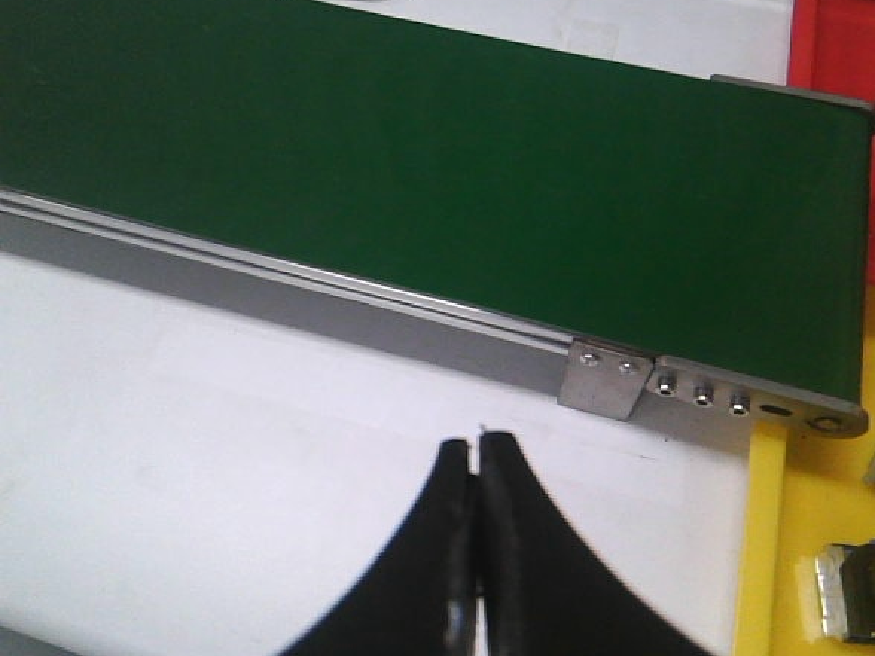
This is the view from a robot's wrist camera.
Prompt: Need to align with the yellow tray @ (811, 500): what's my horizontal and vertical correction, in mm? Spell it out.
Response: One hundred forty-seven millimetres to the right and one hundred thirty millimetres down.

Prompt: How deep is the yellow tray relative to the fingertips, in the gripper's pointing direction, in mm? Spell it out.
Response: One hundred seventy-eight millimetres.

